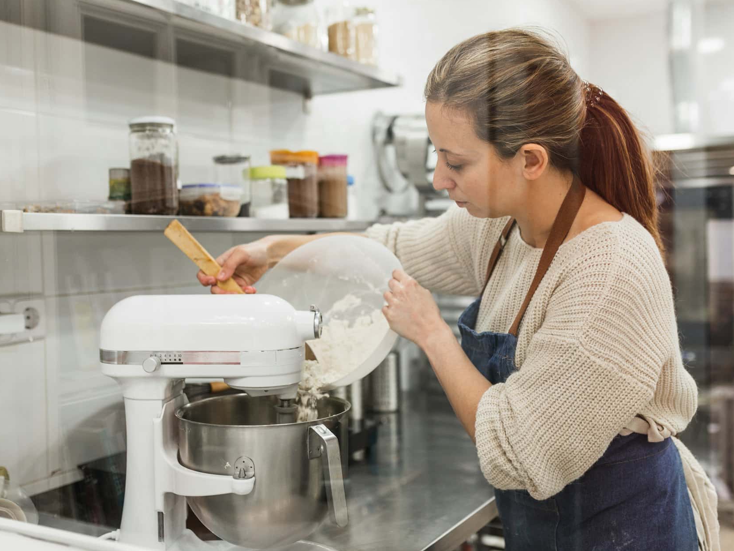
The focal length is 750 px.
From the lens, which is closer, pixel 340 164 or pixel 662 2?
pixel 662 2

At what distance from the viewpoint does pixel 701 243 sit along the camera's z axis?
38.8 inches

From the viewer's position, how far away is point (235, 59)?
1.48 metres

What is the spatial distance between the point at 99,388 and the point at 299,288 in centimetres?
32

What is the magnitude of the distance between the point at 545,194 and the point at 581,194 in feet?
0.16

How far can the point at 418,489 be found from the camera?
3.84 ft

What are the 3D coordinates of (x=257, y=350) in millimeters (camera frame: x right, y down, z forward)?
(-131, 89, 893)

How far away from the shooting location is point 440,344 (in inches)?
40.5

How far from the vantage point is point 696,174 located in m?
0.92

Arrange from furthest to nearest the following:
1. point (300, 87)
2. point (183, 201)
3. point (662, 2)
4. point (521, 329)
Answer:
1. point (300, 87)
2. point (183, 201)
3. point (521, 329)
4. point (662, 2)

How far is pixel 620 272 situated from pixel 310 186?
653 millimetres

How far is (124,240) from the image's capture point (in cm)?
118

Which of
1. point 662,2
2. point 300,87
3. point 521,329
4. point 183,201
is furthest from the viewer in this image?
point 300,87

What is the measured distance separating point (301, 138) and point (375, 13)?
278 millimetres

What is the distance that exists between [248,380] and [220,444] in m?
0.09

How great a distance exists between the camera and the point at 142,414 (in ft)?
3.07

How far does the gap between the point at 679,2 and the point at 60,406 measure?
3.27ft

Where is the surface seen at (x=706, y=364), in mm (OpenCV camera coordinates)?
(434, 114, 950)

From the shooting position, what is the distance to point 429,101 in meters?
0.95

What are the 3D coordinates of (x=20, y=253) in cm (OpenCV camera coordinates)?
(-51, -3, 111)

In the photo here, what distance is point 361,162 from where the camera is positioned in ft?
4.45

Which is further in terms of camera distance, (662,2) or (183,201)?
(183,201)

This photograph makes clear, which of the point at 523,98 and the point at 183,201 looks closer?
the point at 523,98
